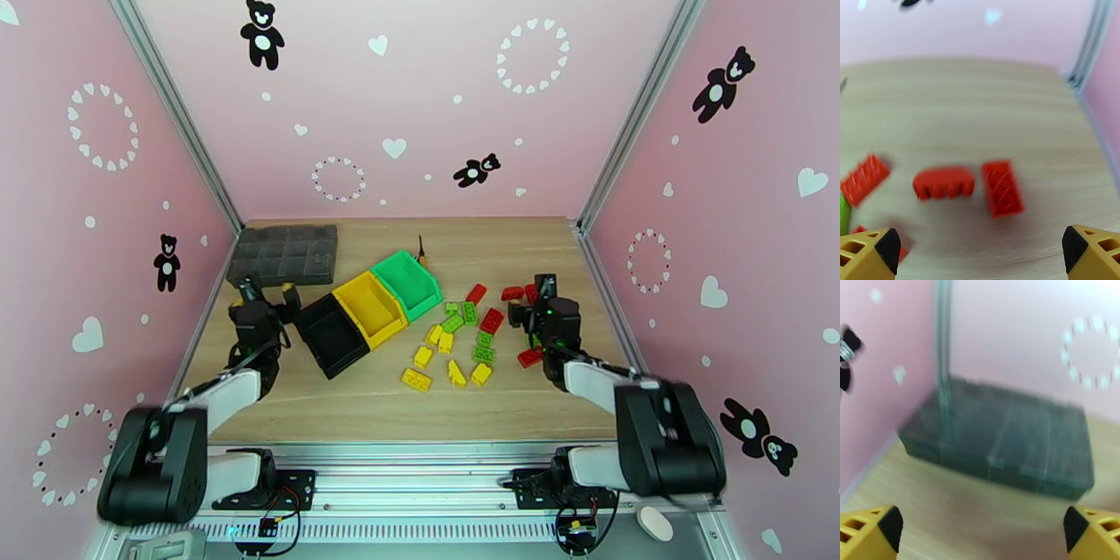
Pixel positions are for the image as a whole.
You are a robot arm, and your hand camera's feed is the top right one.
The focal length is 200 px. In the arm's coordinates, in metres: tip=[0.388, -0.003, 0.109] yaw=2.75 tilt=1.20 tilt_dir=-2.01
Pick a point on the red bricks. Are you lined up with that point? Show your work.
Red bricks: pixel (944, 182)
Spot straight below the gripper: (970, 261)
Offset right in the picture ≈ -0.028 m
Offset up in the picture ≈ 0.073 m
Picture right, in the arm's axes = (cos(yaw), sin(yaw)) = (cos(2.75), sin(2.75)) = (-0.924, 0.382)
Picture up, in the arm's axes = (-sin(yaw), cos(yaw)) = (-0.382, -0.924)
Move = offset right · picture right + offset up · picture up = -0.028 · (-0.924, 0.382) + 0.073 · (-0.382, -0.924) = (-0.002, -0.078) m
Target = tip + move = (0.388, -0.003) + (-0.002, -0.078) = (0.386, -0.081) m
Length of the move = √((-0.002)² + (-0.078)²) = 0.078 m
Lined up (within 0.02 m)? 0.078 ≥ 0.02, so no
